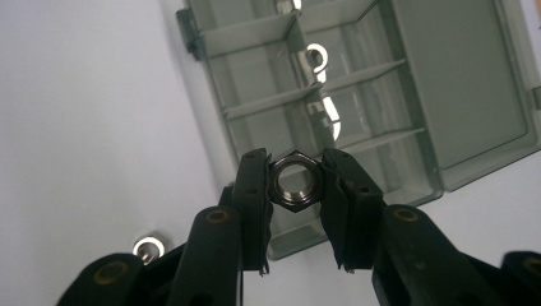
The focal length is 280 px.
Point to a steel hex nut, then give the depth in metres. Don't guess: give "unknown" if it isn't shown.
Answer: (294, 177), 0.214 m
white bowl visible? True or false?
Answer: False
